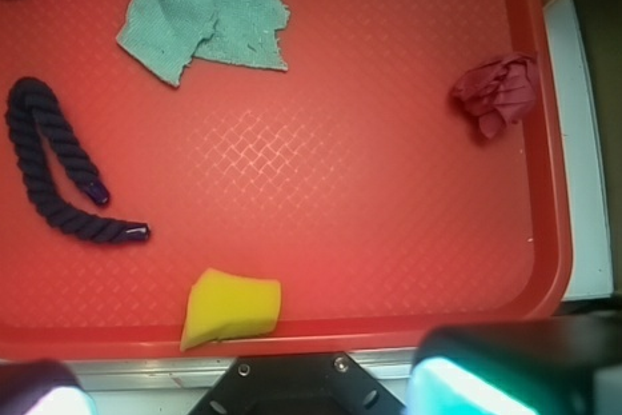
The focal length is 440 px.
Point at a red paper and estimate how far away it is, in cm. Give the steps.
Location: (496, 94)
Endpoints: (469, 115), (536, 62)
Size in pixels = sqrt((536 - 469)**2 + (115 - 62)**2) = 85 px
Actual size ~ 4.9 cm
Distance = focal length * actual size / size in pixels = 440 * 4.9 / 85 = 25.4 cm
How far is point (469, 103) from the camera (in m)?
0.283
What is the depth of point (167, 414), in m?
0.284
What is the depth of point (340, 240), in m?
0.290
